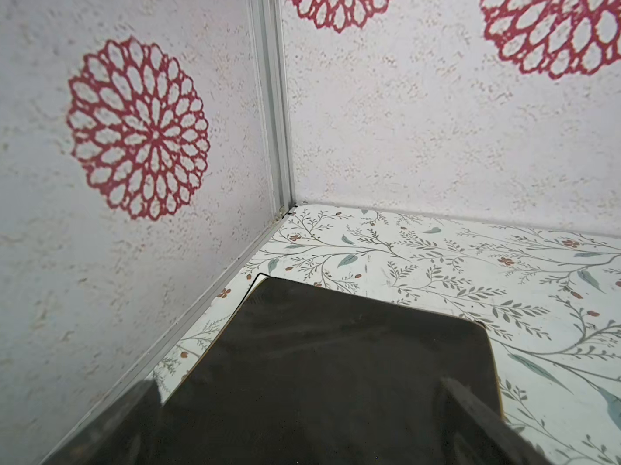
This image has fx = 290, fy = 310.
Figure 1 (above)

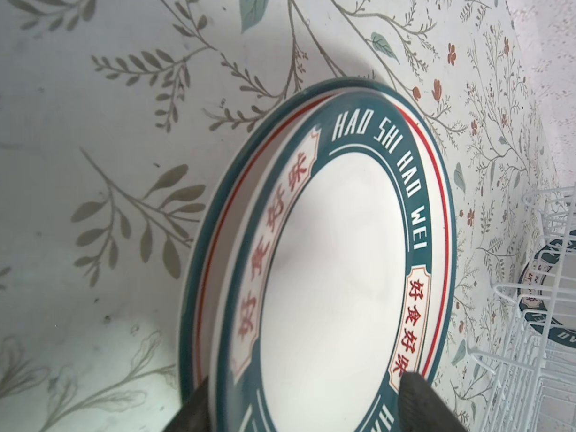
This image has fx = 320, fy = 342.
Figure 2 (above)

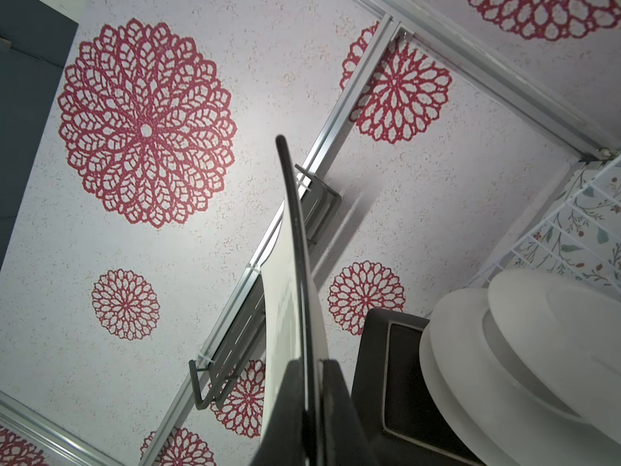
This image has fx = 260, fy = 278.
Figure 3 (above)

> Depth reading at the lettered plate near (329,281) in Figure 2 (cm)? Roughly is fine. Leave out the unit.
15
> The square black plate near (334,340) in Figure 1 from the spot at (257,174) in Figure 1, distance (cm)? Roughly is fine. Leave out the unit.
34
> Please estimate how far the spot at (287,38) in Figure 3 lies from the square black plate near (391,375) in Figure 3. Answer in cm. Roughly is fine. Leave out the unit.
55
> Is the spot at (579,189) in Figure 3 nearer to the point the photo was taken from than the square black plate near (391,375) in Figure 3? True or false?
false
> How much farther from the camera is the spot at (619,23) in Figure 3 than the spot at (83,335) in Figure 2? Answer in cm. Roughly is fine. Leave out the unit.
18
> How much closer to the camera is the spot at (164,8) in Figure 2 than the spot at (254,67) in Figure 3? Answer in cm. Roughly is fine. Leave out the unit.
39
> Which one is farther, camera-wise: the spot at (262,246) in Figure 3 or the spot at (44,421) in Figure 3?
spot at (44,421) in Figure 3
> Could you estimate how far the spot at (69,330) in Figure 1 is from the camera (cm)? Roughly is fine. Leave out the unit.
25
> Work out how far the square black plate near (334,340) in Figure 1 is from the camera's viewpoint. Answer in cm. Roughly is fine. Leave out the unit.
24
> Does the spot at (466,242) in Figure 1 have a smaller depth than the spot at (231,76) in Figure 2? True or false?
false
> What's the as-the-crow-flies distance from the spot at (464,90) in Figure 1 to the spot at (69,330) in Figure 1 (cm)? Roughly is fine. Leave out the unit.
52
